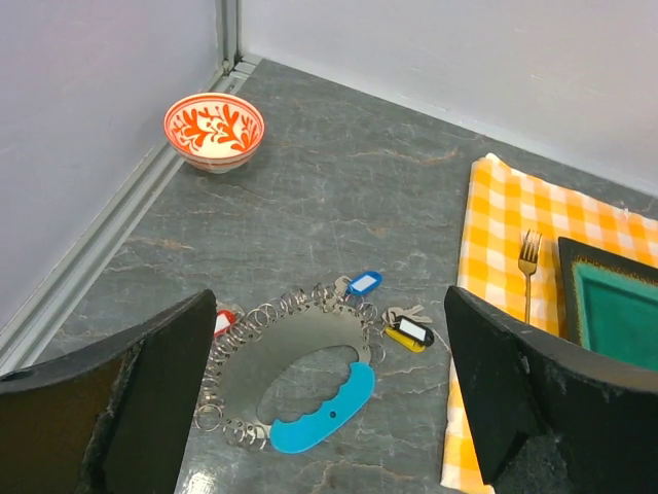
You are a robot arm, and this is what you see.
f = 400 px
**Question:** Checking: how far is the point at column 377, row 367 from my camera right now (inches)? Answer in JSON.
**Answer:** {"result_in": 16.0}

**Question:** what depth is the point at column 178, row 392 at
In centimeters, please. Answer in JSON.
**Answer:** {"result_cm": 11.3}

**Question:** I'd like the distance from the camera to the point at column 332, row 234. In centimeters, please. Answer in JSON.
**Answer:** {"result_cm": 48.7}

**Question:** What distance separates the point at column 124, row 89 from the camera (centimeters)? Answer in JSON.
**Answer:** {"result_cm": 46.2}

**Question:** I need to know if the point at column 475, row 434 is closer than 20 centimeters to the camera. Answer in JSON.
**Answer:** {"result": true}

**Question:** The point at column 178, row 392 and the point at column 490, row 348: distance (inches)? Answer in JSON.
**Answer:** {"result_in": 3.4}

